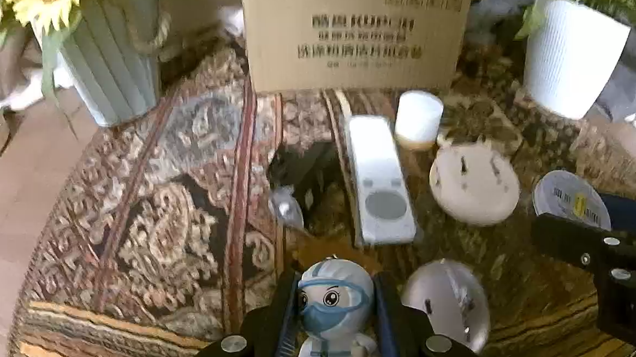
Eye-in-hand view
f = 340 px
To approach the pale green planter at [116, 78] from the side away from the white remote at [386, 216], do I come in from the left or right, in the camera view? left
If the image is turned a quarter turn clockwise, does the pale green planter at [116, 78] end up higher or lower than the white remote at [386, 216]? higher
